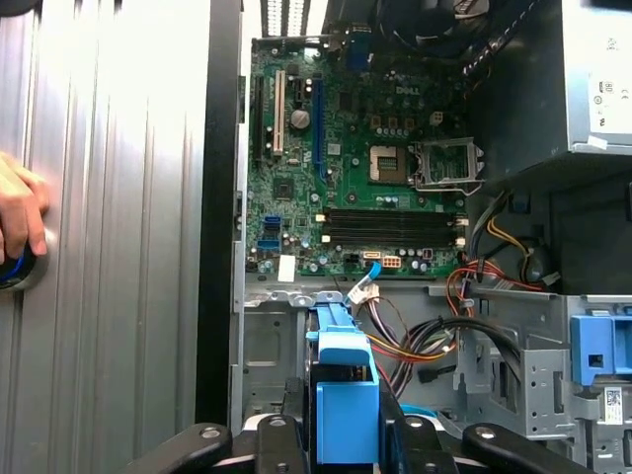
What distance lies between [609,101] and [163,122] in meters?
0.407

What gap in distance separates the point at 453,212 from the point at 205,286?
0.934 ft

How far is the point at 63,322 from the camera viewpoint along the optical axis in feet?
1.281

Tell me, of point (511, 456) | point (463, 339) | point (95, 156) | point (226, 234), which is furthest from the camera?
point (95, 156)

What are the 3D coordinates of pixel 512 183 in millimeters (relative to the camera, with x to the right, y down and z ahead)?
(196, -59, 387)

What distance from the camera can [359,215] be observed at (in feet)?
1.334

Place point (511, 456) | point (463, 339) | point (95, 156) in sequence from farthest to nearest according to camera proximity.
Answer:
point (95, 156) > point (463, 339) > point (511, 456)

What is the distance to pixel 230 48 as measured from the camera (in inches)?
9.75

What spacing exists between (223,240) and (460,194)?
28.7cm

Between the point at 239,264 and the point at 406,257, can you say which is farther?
the point at 406,257

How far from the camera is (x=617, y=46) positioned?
0.975ft

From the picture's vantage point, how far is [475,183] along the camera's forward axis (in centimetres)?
40.3

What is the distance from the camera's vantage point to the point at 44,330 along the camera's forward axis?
0.387 metres

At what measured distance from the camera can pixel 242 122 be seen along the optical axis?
0.253 metres

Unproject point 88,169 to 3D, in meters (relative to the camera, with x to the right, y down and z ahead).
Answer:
(-0.238, -0.076, 0.404)

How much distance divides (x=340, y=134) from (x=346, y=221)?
95mm

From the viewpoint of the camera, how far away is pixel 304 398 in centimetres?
14.1

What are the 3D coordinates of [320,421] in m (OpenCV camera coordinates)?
(0.001, 0.058, 0.125)

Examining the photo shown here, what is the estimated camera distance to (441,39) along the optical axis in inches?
14.27

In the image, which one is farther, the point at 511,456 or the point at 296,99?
the point at 296,99

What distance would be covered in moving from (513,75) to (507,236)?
0.488 feet

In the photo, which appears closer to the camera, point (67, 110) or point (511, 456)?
point (511, 456)

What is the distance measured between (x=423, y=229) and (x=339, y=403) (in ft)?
1.022
